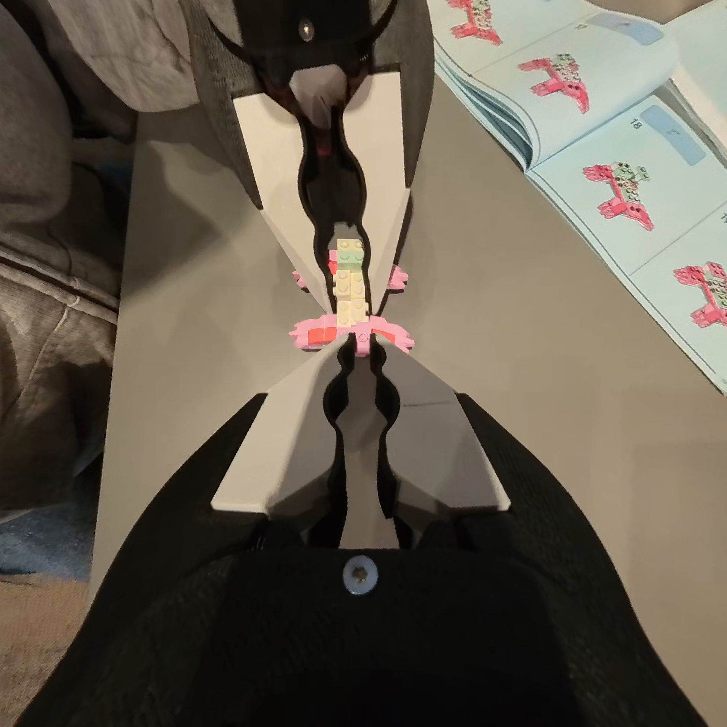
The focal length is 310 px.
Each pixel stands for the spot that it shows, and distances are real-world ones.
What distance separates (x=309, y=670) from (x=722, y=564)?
26.7cm

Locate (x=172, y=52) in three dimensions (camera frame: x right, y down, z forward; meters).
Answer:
(-0.117, -0.190, 0.186)

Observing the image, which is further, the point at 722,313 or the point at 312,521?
the point at 722,313

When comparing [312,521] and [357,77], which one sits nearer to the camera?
[312,521]

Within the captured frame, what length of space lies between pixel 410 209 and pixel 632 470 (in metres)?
0.218

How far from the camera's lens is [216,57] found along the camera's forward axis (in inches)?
4.61

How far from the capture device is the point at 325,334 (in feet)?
0.551

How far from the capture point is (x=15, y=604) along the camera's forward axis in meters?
0.769

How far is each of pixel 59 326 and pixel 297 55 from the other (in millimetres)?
179

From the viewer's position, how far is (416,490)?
6.8 centimetres

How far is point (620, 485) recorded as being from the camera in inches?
7.25

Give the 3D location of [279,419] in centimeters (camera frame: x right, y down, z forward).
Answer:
(-2.4, 1.6, 8.6)

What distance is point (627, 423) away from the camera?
191 mm

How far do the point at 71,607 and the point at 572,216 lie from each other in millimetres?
1272

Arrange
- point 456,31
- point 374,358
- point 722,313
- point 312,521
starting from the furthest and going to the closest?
point 456,31
point 722,313
point 374,358
point 312,521

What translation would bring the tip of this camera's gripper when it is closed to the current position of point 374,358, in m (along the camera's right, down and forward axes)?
(0.005, 0.011, -0.027)

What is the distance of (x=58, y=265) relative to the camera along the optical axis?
16.3 cm

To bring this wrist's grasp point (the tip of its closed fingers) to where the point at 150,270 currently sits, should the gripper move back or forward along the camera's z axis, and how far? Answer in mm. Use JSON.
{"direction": "forward", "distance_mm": 46}

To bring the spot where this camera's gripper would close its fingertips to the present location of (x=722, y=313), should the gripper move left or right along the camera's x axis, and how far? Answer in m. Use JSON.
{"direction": "right", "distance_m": 0.241}

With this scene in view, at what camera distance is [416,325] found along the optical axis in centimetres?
19.8

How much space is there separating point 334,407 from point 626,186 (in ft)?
0.880

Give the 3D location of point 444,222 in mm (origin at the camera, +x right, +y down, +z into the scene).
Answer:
(56, -98, 211)

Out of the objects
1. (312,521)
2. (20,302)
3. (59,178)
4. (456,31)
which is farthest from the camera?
(456,31)

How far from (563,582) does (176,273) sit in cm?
23.6

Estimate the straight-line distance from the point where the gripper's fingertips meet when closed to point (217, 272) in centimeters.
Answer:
11.7

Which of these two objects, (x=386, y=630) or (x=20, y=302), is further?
(x=20, y=302)

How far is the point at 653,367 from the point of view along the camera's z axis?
19.8 cm
